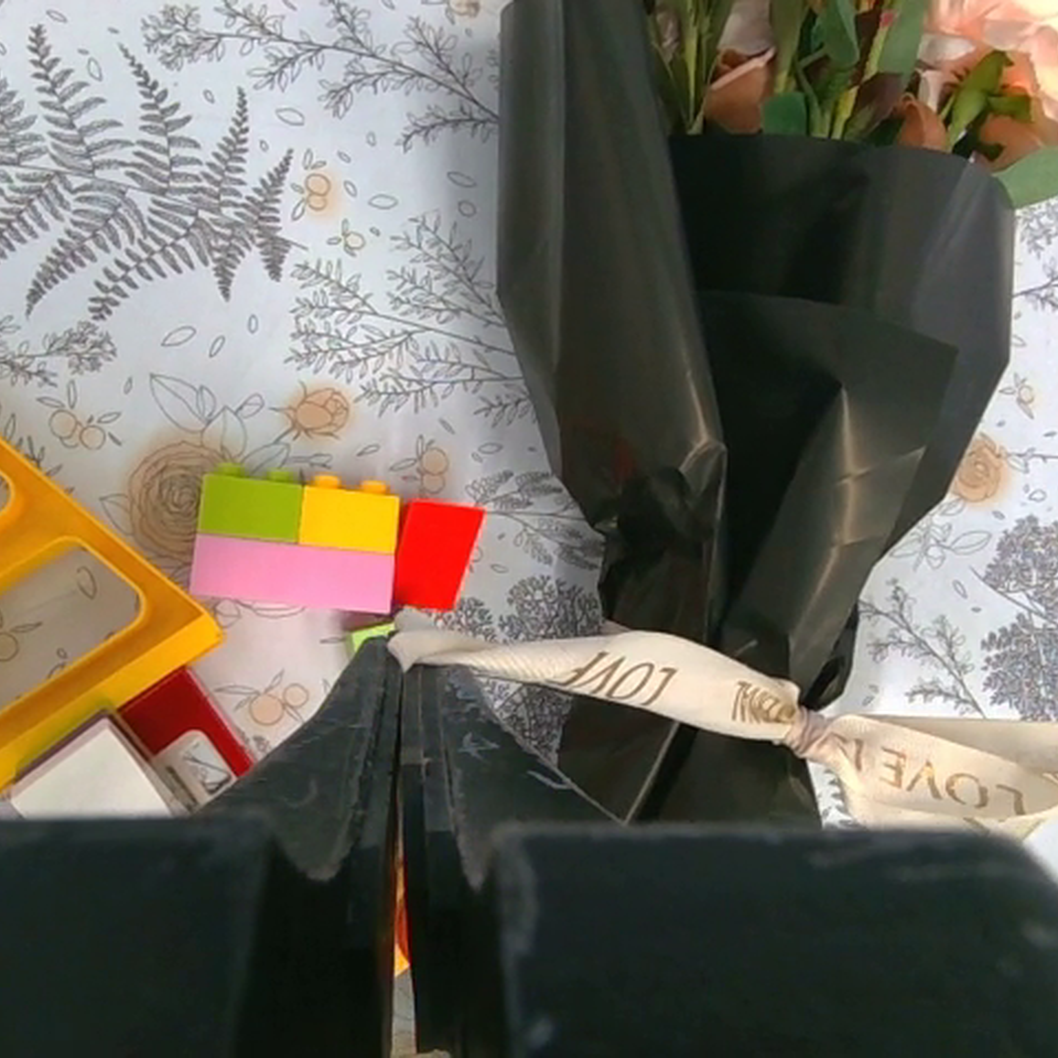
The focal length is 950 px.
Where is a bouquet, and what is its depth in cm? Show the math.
Position in the image: (752, 276)
Endpoints: (519, 353), (1008, 353)
Size in pixels = 1008 - 519 = 489 px
Actual size ≈ 15.2 cm
Distance from the camera = focal length * actual size / size in pixels = 950 * 15.2 / 489 = 29.5 cm
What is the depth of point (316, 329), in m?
0.341
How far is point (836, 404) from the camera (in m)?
0.255
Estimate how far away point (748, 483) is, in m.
0.271
